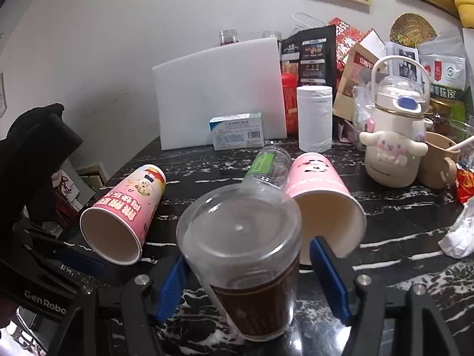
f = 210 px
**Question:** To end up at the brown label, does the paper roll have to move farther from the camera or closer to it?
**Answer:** closer

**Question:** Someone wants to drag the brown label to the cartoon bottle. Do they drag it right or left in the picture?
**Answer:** right

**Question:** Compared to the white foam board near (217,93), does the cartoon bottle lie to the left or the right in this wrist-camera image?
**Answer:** right

